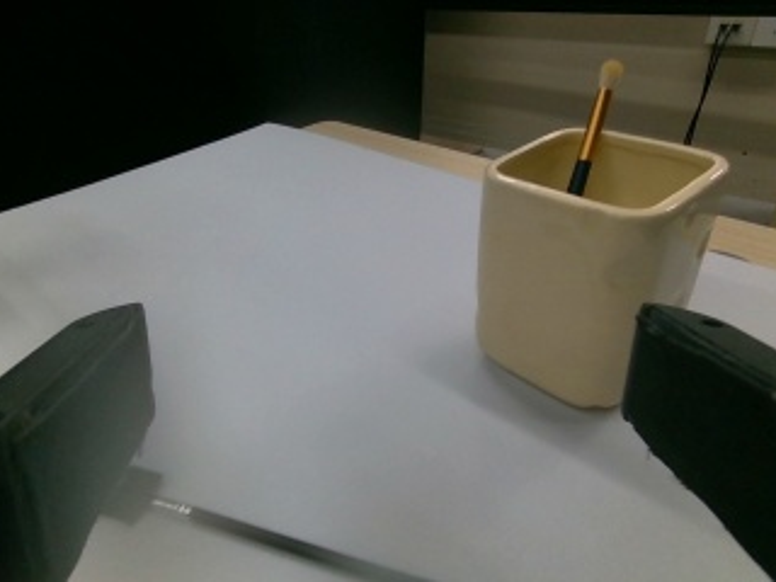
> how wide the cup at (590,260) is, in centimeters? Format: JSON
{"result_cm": 9.8}
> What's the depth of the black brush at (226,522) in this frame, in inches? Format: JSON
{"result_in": 8.9}
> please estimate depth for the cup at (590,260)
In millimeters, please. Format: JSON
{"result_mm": 209}
